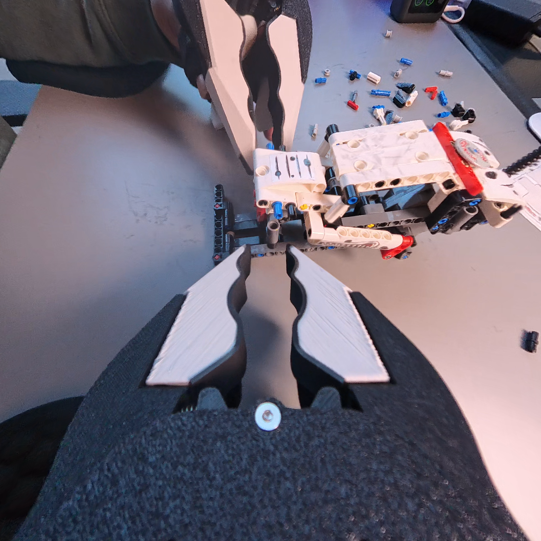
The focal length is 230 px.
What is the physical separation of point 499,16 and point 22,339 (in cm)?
70.7

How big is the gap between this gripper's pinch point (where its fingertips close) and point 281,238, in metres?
0.026

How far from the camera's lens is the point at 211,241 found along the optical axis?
19.4 cm

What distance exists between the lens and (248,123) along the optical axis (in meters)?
0.153

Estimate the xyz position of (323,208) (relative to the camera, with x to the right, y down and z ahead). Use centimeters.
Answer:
(3.1, -3.6, 13.2)

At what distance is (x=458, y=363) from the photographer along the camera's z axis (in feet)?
0.526

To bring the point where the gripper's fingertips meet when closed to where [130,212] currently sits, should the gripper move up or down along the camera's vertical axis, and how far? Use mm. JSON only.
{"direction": "up", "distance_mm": 37}

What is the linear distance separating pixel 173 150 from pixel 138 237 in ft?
0.347

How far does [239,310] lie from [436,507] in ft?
0.270

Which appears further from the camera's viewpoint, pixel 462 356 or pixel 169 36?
pixel 169 36

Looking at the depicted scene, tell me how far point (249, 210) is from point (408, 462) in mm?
192

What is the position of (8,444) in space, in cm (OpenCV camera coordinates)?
(-13.5, 8.9, 11.7)

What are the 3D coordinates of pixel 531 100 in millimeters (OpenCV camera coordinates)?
(341, -222, 296)

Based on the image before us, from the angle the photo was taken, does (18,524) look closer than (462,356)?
Yes

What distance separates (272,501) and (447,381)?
6.72 inches

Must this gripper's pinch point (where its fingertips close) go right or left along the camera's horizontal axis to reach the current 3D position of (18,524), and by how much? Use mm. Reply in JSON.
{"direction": "left", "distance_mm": 117}

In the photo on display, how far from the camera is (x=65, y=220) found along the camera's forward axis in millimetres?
196

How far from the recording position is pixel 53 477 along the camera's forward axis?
46 mm

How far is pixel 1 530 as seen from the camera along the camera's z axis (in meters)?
0.104

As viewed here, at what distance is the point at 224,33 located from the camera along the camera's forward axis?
0.466 feet

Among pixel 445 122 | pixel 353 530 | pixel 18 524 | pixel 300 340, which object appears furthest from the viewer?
pixel 445 122

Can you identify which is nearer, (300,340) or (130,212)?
(300,340)

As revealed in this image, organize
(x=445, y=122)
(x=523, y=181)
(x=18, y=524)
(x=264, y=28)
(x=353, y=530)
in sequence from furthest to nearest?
(x=445, y=122)
(x=523, y=181)
(x=264, y=28)
(x=18, y=524)
(x=353, y=530)

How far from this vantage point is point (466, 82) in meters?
0.307

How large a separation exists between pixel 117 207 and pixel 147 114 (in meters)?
0.129

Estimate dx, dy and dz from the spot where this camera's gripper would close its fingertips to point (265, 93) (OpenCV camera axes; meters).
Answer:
(-0.004, -0.128, 0.030)

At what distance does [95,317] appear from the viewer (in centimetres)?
16.4
